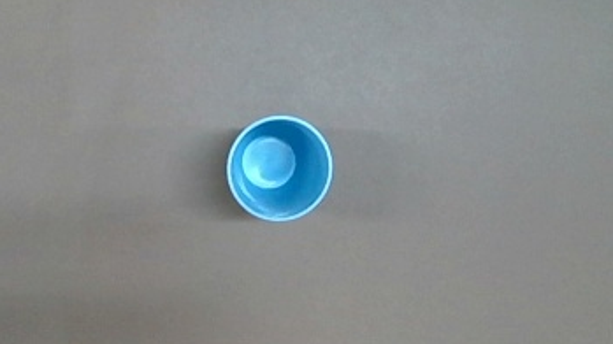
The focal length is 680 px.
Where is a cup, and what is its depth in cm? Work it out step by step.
Pixel: (280, 162)
Endpoints: (227, 168), (332, 168)
Span in the image = 332 - 227 = 105 px
Real span ≈ 8.9 cm
Distance from the camera = focal length * real span / span in the image = 680 * 8.9 / 105 = 57.6 cm
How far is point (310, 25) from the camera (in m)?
0.595
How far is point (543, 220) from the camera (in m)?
0.621
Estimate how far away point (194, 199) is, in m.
0.616
